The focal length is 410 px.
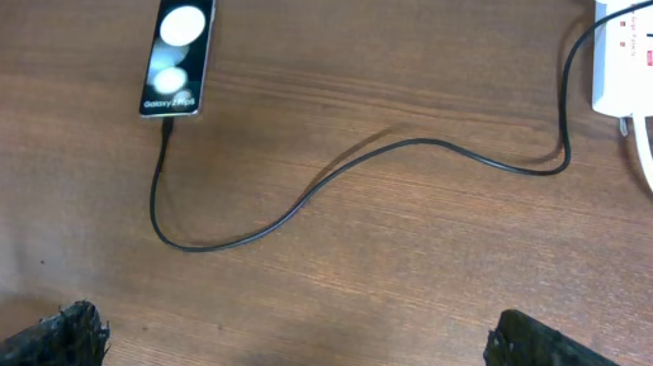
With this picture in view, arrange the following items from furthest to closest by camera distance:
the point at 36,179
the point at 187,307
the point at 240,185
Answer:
the point at 36,179, the point at 240,185, the point at 187,307

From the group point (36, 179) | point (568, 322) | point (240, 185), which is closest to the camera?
point (568, 322)

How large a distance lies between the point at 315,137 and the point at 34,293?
1.045 ft

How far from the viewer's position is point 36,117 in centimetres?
46.1

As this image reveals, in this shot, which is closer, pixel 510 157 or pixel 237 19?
pixel 510 157

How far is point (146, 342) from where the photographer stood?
14.29 inches

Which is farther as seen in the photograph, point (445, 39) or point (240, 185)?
point (445, 39)

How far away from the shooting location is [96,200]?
41.5 centimetres

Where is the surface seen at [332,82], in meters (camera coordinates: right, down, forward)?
(0.006, -0.105, 0.432)

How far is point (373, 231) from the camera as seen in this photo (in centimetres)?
37.5

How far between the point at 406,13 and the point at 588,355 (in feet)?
1.432

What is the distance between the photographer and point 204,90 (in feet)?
1.465

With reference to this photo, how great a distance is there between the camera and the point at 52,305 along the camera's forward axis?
0.383 metres

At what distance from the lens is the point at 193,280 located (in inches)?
14.83

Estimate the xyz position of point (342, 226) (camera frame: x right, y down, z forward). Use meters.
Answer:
(0.015, 0.039, 0.379)

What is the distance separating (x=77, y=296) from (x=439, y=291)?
33.6cm

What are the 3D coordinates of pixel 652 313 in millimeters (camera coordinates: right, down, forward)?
(250, 100, 332)

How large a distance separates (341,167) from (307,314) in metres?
0.138

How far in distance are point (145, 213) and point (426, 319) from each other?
28.3cm

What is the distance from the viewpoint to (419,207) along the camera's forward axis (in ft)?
1.239

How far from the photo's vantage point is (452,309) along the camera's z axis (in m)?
0.347

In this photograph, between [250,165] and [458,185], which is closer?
[458,185]

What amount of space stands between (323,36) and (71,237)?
0.342 meters
